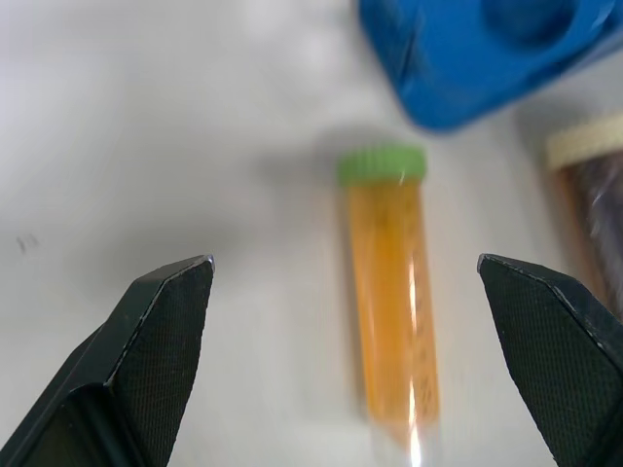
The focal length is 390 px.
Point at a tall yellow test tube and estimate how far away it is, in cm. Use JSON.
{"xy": [380, 179], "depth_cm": 14.6}
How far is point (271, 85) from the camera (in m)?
0.17
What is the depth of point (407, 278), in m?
0.15
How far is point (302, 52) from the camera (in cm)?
17.3
